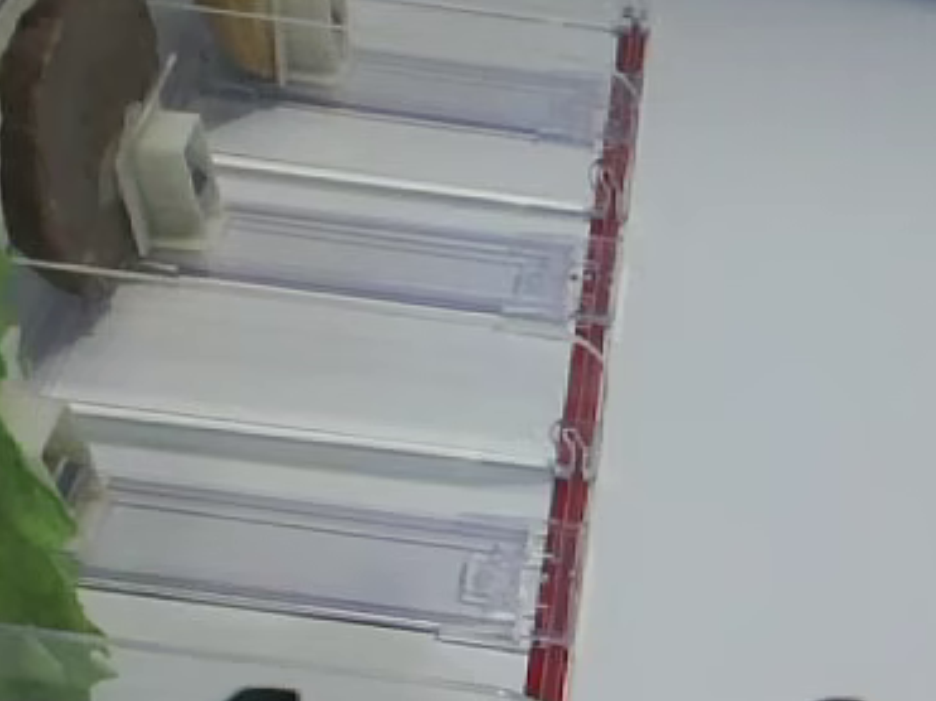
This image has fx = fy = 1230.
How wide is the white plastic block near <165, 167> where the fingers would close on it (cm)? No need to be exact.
3

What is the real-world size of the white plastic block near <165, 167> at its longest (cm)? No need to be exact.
4

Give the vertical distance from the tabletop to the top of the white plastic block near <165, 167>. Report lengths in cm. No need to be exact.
5

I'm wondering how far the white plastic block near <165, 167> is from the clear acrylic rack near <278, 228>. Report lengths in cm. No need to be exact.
5

